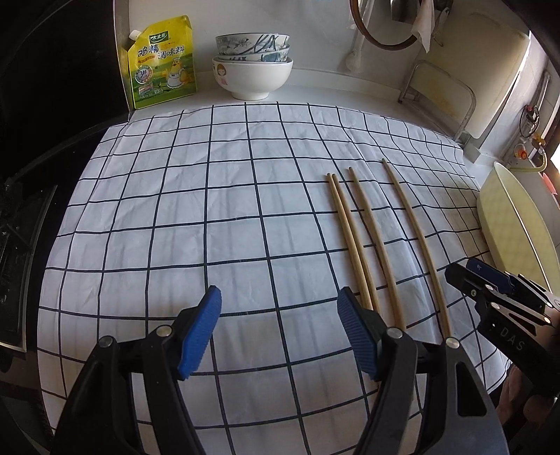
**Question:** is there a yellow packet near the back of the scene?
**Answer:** yes, there's a yellow packet at the back left.

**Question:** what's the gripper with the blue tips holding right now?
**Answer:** nothing, it's empty

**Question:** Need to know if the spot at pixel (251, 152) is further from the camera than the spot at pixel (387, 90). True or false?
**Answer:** False.

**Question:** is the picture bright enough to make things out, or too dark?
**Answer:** bright enough, clearly lit

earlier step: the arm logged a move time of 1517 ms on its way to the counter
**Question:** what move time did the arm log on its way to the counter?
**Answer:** 1517 ms

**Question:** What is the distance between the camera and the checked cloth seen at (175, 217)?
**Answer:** 7 inches.

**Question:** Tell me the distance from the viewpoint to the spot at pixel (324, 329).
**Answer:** 5 inches.

